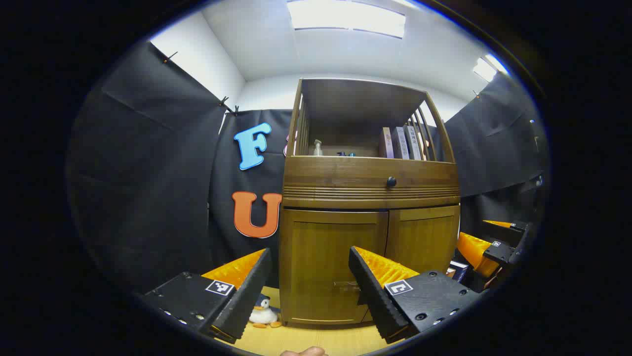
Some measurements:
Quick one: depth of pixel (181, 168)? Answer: 57.5 cm
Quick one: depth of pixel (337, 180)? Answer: 38.0 cm
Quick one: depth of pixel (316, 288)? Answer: 32.6 cm
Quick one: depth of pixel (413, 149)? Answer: 63.8 cm
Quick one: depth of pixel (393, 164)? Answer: 38.5 cm
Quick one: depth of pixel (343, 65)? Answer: 138.3 cm
